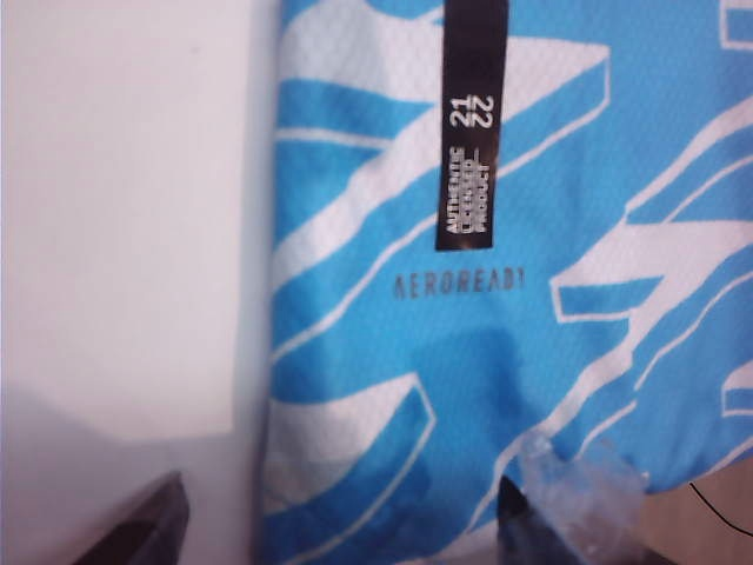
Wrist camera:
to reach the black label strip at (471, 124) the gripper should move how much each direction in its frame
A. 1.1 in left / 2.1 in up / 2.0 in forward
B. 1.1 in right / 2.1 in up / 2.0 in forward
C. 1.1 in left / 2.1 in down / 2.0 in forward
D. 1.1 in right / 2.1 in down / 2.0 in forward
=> B
